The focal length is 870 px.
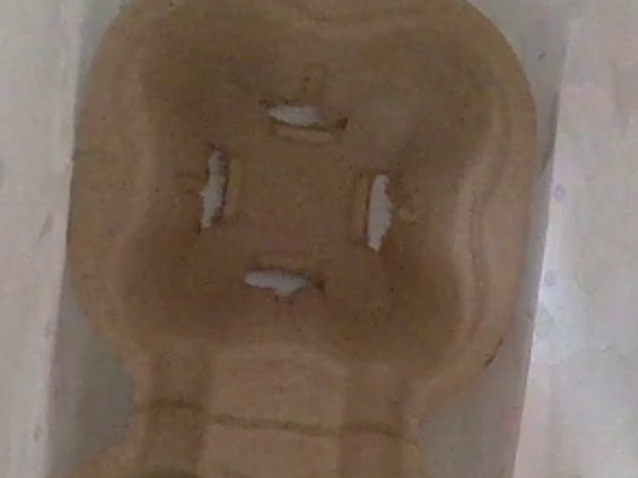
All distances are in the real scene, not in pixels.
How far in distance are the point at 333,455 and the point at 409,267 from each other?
2.11 inches

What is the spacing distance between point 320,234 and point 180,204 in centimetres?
4.4

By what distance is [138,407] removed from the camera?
20.1 cm

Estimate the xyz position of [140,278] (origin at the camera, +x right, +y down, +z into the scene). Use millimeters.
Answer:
(-42, 9, 203)

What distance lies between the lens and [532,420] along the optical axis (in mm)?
196

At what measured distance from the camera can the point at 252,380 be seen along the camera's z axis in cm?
20.3

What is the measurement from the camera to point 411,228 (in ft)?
0.75

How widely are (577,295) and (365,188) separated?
7.7 centimetres

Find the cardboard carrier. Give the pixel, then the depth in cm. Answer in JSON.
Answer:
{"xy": [304, 184], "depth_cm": 24.1}

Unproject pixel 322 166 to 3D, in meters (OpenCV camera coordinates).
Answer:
(0.001, -0.020, 0.242)

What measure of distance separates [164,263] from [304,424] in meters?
0.05

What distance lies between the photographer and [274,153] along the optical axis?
240 mm

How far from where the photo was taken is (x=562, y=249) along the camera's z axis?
0.19m

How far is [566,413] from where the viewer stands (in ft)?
0.59

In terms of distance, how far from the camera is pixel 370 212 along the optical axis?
0.796 ft
